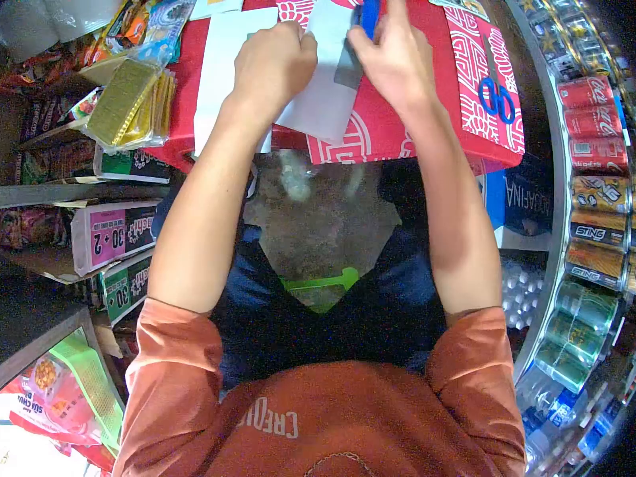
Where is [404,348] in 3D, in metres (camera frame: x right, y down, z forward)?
(0.135, 0.165, 0.331)

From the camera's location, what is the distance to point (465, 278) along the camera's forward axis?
226 millimetres

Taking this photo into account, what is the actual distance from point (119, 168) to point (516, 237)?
2.866 ft

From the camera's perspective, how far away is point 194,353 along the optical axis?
0.174m

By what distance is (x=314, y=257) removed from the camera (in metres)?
0.760

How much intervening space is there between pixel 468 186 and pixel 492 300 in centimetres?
13.3

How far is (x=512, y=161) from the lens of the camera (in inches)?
11.62

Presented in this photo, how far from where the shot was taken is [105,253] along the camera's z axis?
0.306 metres

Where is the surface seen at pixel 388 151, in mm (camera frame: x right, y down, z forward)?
(85, -102, 268)

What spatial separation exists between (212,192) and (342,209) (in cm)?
59.3

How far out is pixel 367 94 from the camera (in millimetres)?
256

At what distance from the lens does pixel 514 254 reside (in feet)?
1.546

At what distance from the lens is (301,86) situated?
19.6 cm

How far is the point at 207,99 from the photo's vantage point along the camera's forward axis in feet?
0.805

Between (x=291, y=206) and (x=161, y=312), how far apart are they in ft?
1.928

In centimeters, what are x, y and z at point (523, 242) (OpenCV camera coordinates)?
(53.9, 0.9, 46.7)
